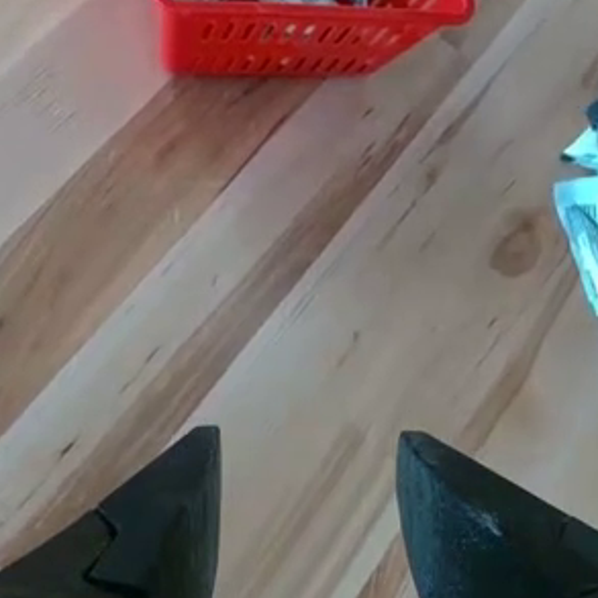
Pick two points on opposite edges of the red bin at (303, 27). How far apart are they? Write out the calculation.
Physical size ≈ 9.8 cm
Edge pixels: (162, 26), (443, 26)
Apparent size = 443 - 162 = 281 px
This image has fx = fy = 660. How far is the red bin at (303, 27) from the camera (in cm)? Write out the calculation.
Distance = focal length · physical size / apparent size = 660 · 9.8 / 281 = 23.0 cm
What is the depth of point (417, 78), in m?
0.287
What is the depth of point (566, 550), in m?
0.068
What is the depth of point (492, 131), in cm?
29.3
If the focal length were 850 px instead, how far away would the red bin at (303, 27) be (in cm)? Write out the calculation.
Distance = focal length · physical size / apparent size = 850 · 9.8 / 281 = 29.6 cm
